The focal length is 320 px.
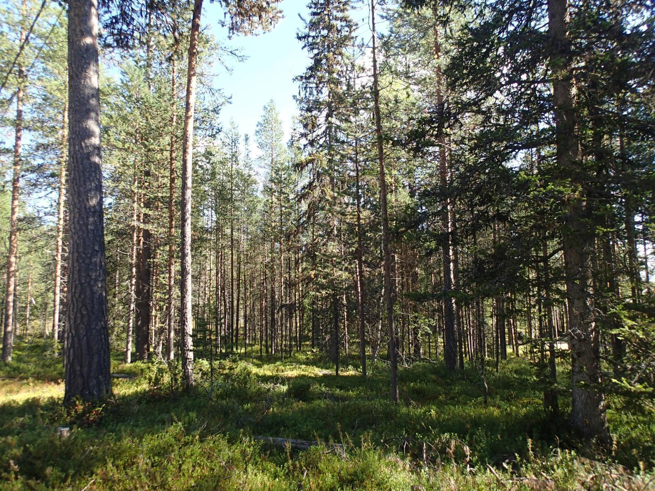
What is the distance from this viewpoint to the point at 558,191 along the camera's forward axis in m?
5.96

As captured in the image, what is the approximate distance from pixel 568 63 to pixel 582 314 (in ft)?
15.6

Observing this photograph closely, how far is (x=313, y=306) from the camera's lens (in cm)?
2020

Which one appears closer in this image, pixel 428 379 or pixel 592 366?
pixel 592 366

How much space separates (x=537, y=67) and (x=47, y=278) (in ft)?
103

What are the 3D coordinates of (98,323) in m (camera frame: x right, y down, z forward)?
(-4.01, 1.36, 5.64)

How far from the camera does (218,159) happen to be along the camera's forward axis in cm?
1984

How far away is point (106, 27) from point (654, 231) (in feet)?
40.7

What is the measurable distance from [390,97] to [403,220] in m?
5.65

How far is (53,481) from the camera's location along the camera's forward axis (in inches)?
145

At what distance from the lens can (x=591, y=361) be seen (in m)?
5.86

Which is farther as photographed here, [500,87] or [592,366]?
[500,87]

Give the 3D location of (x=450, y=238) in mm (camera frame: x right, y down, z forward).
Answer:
(2957, -162, 7754)

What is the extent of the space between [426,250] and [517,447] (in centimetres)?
446

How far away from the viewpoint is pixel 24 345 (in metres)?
23.4

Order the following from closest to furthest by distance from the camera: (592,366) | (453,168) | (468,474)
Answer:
(468,474)
(592,366)
(453,168)

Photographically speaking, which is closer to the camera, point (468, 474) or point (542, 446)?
point (468, 474)

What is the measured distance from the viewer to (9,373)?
12.1m

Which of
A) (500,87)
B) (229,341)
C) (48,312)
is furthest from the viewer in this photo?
(48,312)

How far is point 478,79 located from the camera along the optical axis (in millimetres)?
7289

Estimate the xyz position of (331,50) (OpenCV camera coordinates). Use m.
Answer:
(0.19, -9.68, 16.03)

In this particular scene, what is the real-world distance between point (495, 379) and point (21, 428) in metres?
13.9

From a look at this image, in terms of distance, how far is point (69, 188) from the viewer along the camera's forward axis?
5.81 metres
